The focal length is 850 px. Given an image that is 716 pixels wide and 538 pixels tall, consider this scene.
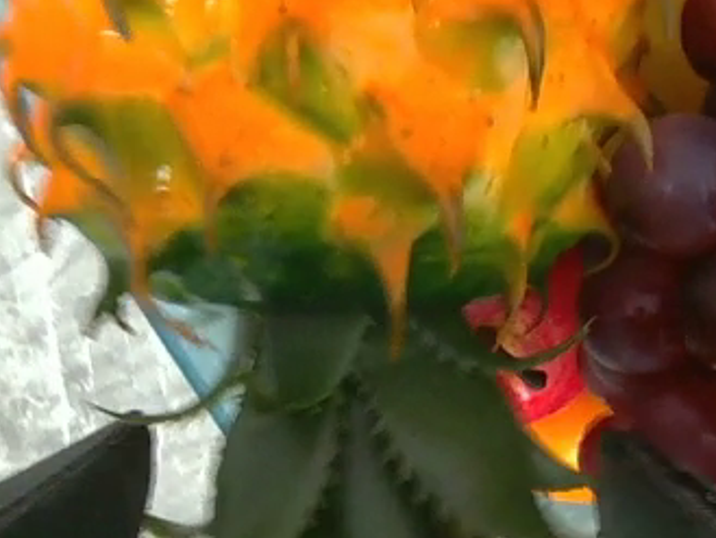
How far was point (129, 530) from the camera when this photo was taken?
0.139 meters

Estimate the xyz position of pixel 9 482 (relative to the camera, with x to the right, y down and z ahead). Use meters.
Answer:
(-0.046, 0.028, 0.113)

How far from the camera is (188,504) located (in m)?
0.340

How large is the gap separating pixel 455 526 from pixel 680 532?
28 millimetres

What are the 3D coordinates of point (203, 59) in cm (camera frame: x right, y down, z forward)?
(-1.7, -2.3, 9.9)

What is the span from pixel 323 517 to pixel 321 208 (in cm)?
4.2

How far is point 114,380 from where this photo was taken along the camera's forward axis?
1.016 feet

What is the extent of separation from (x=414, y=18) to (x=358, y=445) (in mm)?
56

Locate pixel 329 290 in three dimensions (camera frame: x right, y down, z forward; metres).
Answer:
(-0.004, 0.003, 0.114)

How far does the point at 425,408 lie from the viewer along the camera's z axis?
114mm

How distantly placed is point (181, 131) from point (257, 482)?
4.7 centimetres

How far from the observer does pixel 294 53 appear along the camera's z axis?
9.6 cm

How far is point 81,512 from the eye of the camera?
11.9 cm

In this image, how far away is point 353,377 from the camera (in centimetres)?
11.7

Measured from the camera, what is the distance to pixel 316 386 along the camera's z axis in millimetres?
116

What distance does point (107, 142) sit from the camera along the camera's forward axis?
106 millimetres

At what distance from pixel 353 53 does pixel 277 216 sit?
0.022 m

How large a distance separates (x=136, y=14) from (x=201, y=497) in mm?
268
